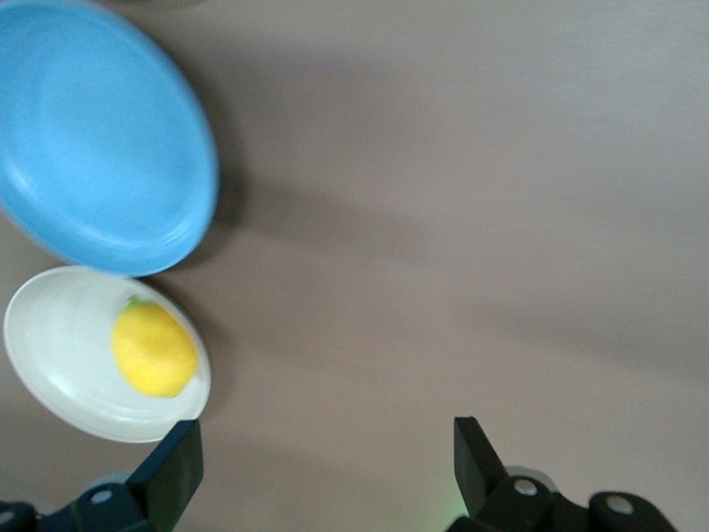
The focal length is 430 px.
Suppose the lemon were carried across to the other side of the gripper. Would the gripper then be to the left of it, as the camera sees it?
Yes.
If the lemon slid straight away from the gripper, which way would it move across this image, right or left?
Left.
